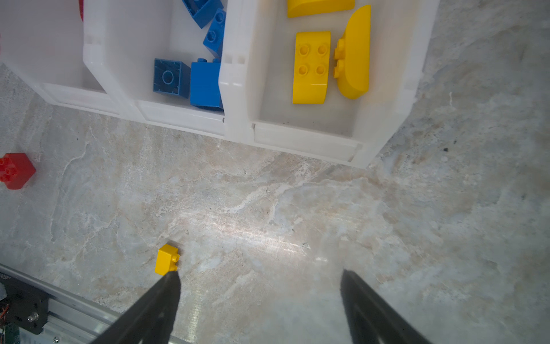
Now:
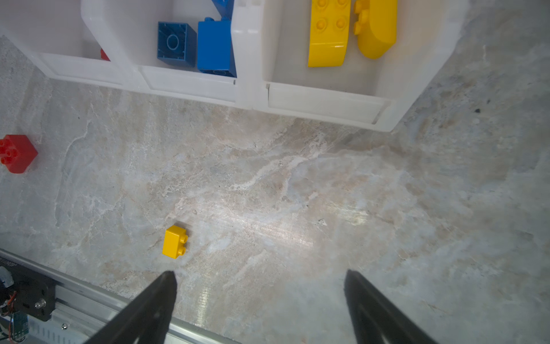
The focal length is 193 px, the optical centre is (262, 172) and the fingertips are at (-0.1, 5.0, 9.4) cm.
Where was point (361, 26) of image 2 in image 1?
[339, 72]
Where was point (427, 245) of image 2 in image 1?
[403, 270]
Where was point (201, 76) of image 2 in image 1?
[193, 112]
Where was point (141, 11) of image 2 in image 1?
[139, 51]
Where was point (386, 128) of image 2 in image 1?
[360, 165]
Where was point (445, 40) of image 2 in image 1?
[401, 104]
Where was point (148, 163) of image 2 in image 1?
[143, 184]
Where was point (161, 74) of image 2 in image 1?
[156, 109]
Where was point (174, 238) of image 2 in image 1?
[167, 257]
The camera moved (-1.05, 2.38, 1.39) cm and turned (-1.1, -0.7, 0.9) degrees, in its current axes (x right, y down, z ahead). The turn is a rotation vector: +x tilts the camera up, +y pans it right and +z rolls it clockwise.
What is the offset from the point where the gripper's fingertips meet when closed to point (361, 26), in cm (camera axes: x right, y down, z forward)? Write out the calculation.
Same point in image 1: (339, 72)
Lens distortion: small
Corrected for the turn = (339, 72) rotated by (1.1, 0.7, -0.9) degrees = (341, 66)
Shift in y = 66 − 26 = 40 px
Pixels from centre = 66 − 172 = -106 px
Depth = (focal length × move down − pixels from centre × move ahead) / shift = (193 × 2.38 − (-106) × 1.39) / 40 = (459.34 − (-147.34)) / 40 = 606.68 / 40 = 15.2 cm
Right of the camera ≈ 7.9 cm
Down from the camera ≈ -10.8 cm
Offset = (right, down, depth) − fingertips = (7.9, -10.8, 15.2) − (-0.1, 5.0, 9.4) = (8.0, -15.8, 5.8) cm
Would closing now pinch that exact spot? no
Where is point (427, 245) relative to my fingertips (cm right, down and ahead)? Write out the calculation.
Same point in image 1: (403, 270)
Lens distortion: small
Corrected for the turn = (403, 270) rotated by (1.1, 0.7, -0.9) degrees = (407, 264)
Shift in x = 407 − 427 = -20 px
Pixels from centre = 407 − 262 = 145 px
Depth = (focal length × move right − pixels from centre × move ahead) / shift = (193 × (-1.05) − 145 × 1.39) / (-20) = (-202.65 − 201.55) / (-20) = -404.2 / (-20) = 20.2 cm
Right of the camera ≈ 17.5 cm
Down from the camera ≈ 7.2 cm
Offset = (right, down, depth) − fingertips = (17.5, 7.2, 20.2) − (-0.1, 5.0, 9.4) = (17.6, 2.2, 10.8) cm
Would closing now pinch that exact spot? no
